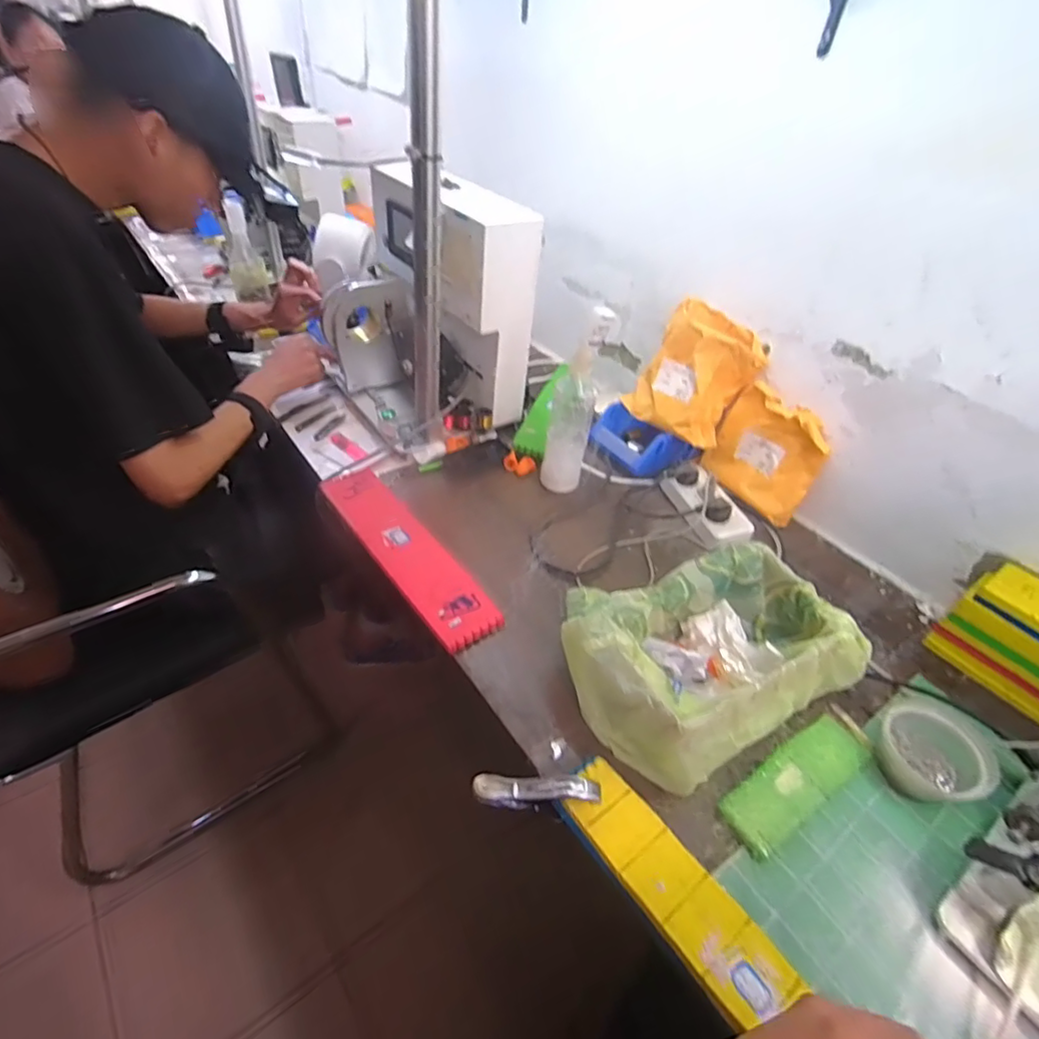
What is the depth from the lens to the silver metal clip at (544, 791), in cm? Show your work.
Opposite edges: (472, 790), (601, 793)
Physical size across the view ≈ 12.0 cm
Size in pixels = sqrt((601 - 472)^2 + (793 - 790)^2) = 129 px
Focal length ≈ 560 px
Distance = focal length * physical size / size in pixels = 560 * 12.0 / 129 = 52.1 cm
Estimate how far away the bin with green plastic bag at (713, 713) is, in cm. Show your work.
Opposite edges: (588, 729), (810, 582)
Physical size across the view ≈ 28.3 cm
Size in pixels = sqrt((810 - 588)^2 + (729 - 582)^2) = 266 px
Distance = focal length * physical size / size in pixels = 560 * 28.3 / 266 = 59.6 cm
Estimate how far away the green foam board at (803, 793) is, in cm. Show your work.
Opposite edges: (736, 836), (855, 725)
Physical size across the view ≈ 15.9 cm
Size in pixels = sqrt((855 - 736)^2 + (836 - 725)^2) = 163 px
Distance = focal length * physical size / size in pixels = 560 * 15.9 / 163 = 54.6 cm
